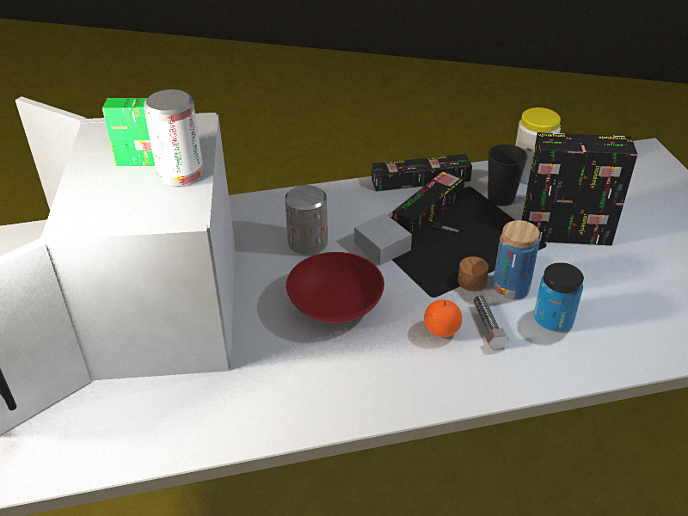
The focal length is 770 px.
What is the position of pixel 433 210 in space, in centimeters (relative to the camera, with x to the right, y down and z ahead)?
(17.2, -9.1, 146.4)

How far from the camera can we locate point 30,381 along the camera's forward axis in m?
1.090

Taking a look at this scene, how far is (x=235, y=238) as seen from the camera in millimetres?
1442

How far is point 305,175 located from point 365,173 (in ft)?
0.763

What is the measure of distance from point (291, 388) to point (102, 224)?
371 millimetres

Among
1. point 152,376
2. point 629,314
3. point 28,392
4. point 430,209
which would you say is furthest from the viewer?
point 430,209

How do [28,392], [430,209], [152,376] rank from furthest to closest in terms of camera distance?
[430,209] > [152,376] > [28,392]

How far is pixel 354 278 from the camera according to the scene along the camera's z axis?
4.382 ft

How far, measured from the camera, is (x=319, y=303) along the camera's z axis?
130.1cm

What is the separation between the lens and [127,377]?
1181 millimetres

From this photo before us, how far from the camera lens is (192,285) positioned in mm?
1071

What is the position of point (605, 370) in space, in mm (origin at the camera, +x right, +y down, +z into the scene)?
(404, 174, 1187)

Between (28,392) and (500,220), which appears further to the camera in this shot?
(500,220)

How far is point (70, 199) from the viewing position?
3.506ft

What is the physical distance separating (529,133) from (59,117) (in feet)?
2.828

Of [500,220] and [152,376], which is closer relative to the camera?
[152,376]

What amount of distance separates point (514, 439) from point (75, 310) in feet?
4.280

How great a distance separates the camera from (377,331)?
49.39 inches

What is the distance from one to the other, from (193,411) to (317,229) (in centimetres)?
40.4

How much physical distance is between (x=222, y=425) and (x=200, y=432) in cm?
3.2

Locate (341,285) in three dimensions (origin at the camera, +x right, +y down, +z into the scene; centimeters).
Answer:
(-0.4, 4.7, 133.4)

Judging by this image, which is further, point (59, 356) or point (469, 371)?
point (469, 371)

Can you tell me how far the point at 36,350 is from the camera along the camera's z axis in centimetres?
107.1
